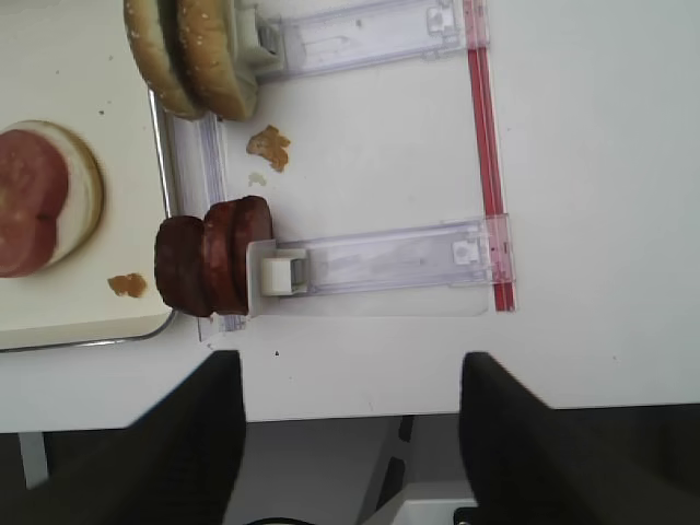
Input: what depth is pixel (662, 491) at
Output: 6.6 cm
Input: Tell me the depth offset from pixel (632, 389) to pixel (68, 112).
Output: 5.1 cm
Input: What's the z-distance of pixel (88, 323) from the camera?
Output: 34.6 cm
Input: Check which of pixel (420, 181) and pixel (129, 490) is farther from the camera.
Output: Pixel (420, 181)
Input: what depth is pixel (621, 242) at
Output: 28.7 cm
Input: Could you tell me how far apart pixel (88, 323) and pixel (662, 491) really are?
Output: 35.0 cm
